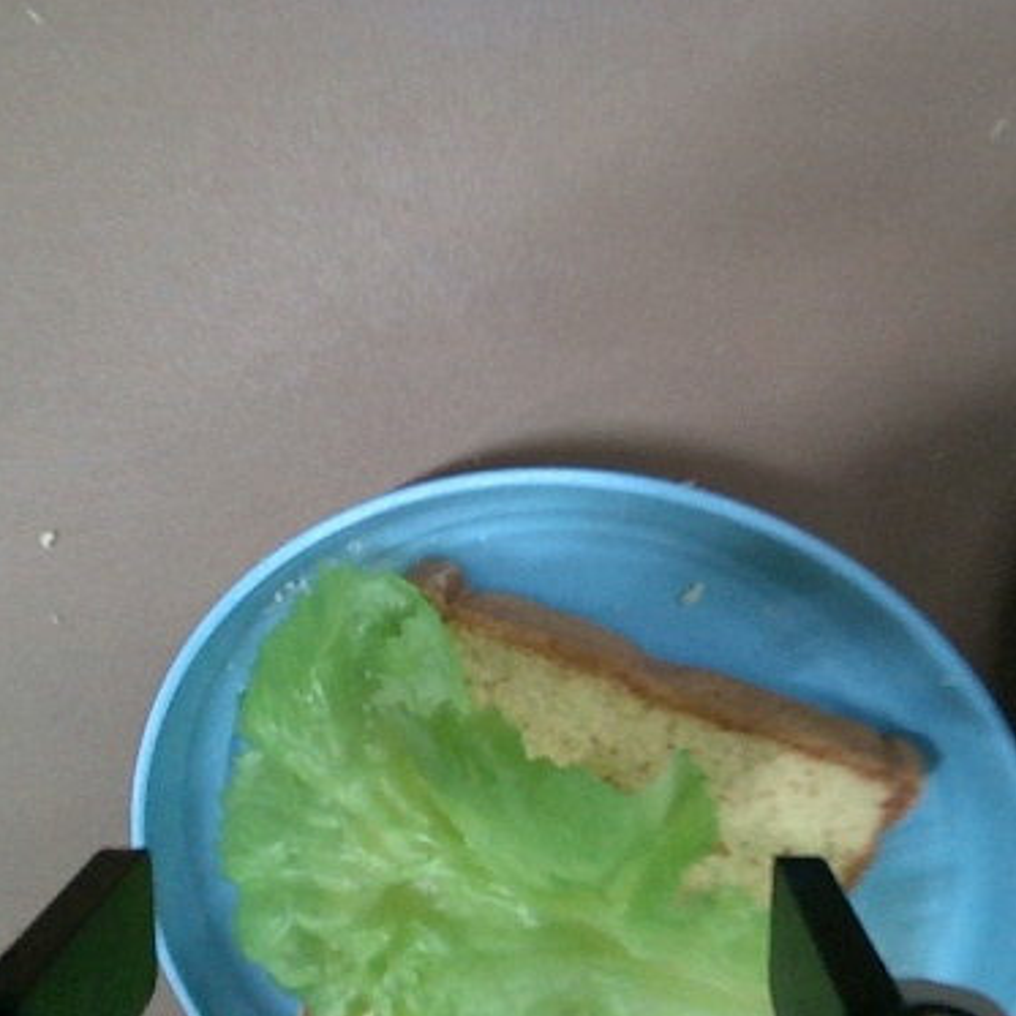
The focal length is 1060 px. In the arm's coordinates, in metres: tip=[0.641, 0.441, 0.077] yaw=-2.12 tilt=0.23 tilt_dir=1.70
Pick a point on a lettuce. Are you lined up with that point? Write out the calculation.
Lettuce: at (456, 892)
Spot straight below the gripper: (536, 719)
Offset right in the picture ≈ -0.015 m
Offset up in the picture ≈ -0.035 m
Picture right, in the arm's axes = (cos(yaw), sin(yaw)) = (cos(-2.12), sin(-2.12)) = (-0.522, -0.853)
Picture up, in the arm's axes = (-sin(yaw), cos(yaw)) = (0.853, -0.522)
Move = offset right × picture right + offset up × picture up = -0.015 × (-0.522, -0.853) + (-0.035) × (0.853, -0.522) = (-0.022, 0.031) m
New position = tip + move = (0.641, 0.441) + (-0.022, 0.031) = (0.619, 0.472) m
Length of the move = √((-0.022)² + 0.031²) = 0.038 m
Lined up (within 0.02 m)? 0.038 ≥ 0.02, so no
